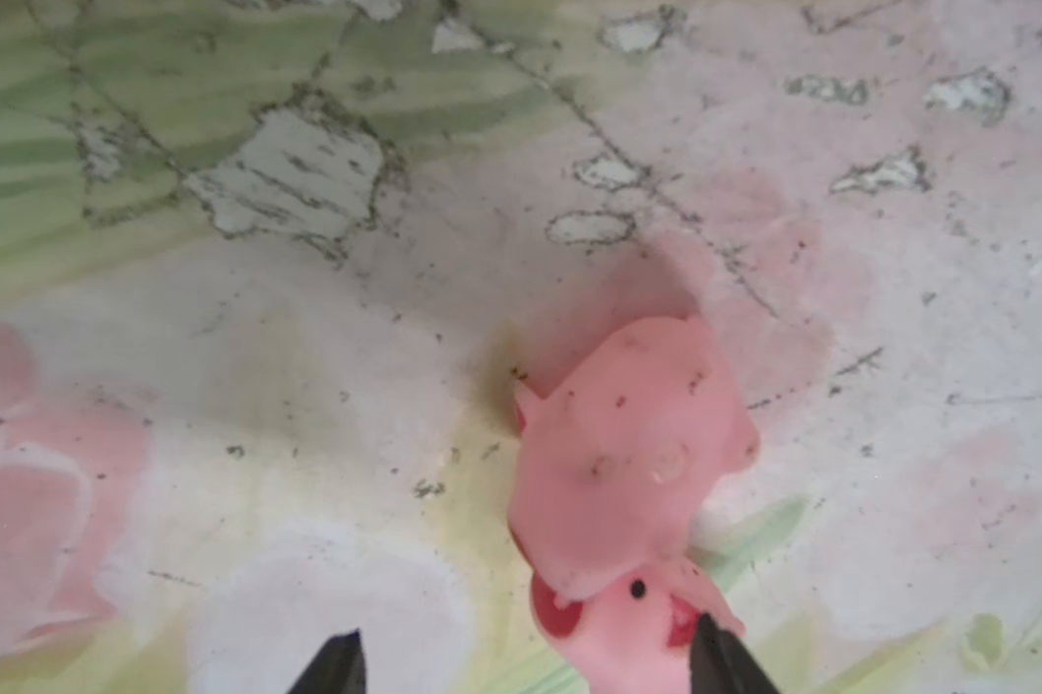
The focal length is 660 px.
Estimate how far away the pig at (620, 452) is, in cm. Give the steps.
Actual size ≈ 3.3 cm
Opposite edges: (578, 364), (671, 557)
Size in the image = √((671 − 578)² + (557 − 364)²) = 214 px
Distance = focal length × actual size / size in the image = 660 × 3.3 / 214 = 10.2 cm
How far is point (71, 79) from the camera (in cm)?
9.1
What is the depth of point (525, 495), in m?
0.106
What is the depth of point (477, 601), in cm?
14.5
